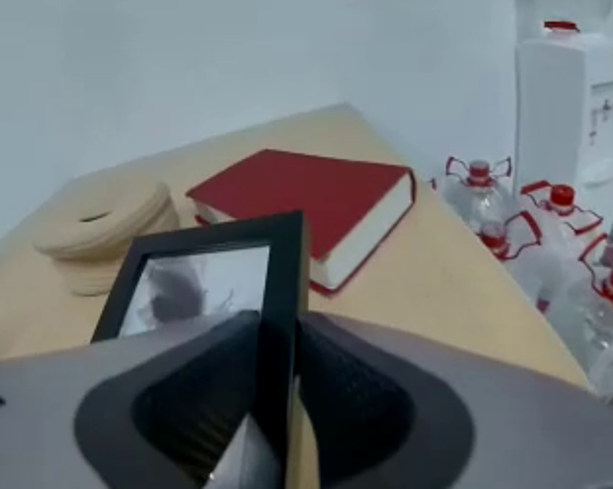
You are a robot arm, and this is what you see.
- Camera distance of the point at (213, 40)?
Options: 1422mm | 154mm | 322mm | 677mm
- 677mm
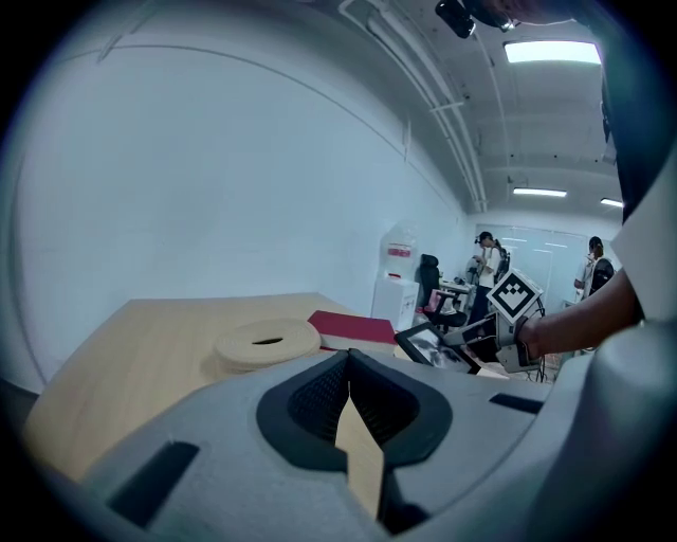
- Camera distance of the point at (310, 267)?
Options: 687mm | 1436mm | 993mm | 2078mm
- 993mm
